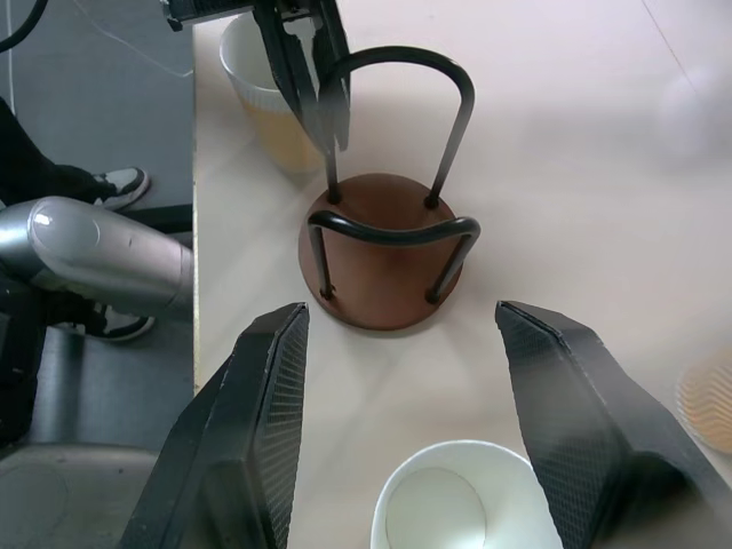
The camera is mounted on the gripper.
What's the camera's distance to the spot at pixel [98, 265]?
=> 40.5 centimetres.
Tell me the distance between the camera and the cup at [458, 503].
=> 24.2 centimetres.
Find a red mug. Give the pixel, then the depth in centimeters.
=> No red mug in view.
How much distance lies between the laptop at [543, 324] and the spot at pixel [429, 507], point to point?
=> Not in the image.
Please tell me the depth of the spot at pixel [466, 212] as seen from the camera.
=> 30.1 centimetres.
